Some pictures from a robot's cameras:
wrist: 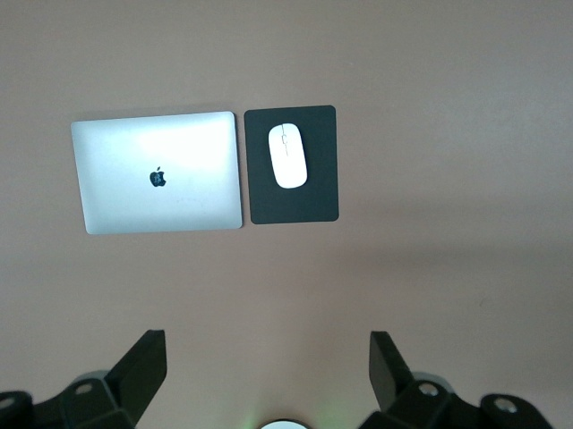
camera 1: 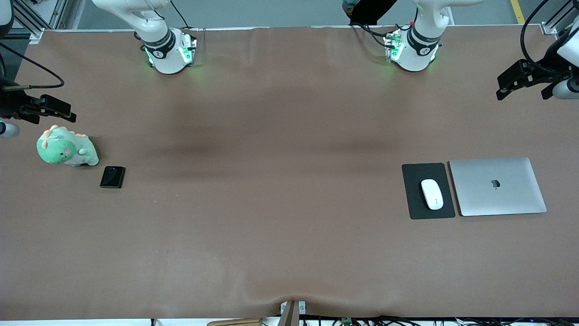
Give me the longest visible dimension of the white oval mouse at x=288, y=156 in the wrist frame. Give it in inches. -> 4.4
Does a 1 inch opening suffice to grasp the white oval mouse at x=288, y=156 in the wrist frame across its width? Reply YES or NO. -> NO
